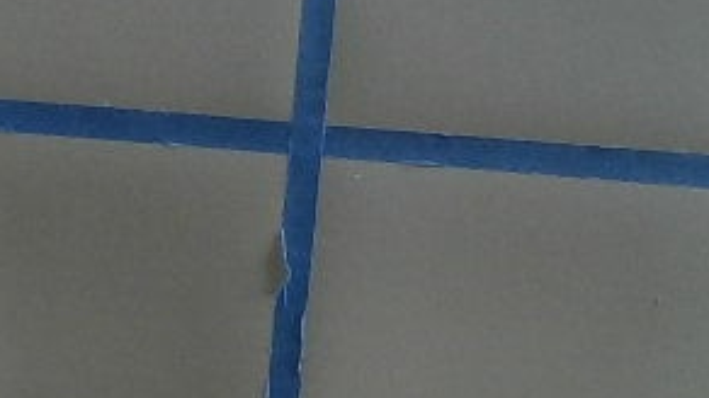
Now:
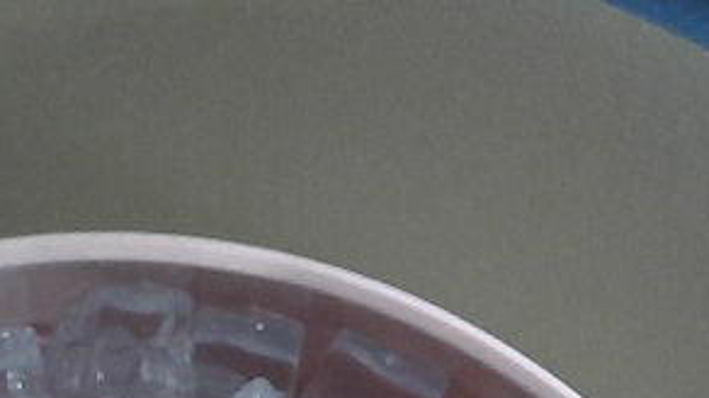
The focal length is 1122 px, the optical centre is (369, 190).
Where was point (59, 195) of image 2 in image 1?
out of view
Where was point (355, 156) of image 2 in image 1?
out of view
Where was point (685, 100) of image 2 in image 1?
out of view
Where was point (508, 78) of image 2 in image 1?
out of view
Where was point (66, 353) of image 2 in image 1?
out of view
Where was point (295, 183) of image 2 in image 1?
out of view
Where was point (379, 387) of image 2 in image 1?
out of view
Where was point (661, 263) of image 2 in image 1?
out of view
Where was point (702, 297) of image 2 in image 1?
out of view
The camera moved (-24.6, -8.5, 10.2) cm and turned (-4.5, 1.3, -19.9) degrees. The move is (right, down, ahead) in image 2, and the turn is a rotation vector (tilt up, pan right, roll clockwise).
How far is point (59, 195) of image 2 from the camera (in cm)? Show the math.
In image 1: out of view, so can't triangulate
Estimated depth: about 24.5 cm
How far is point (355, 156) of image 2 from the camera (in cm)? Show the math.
In image 1: out of view, so can't triangulate
Estimated depth: about 24.3 cm
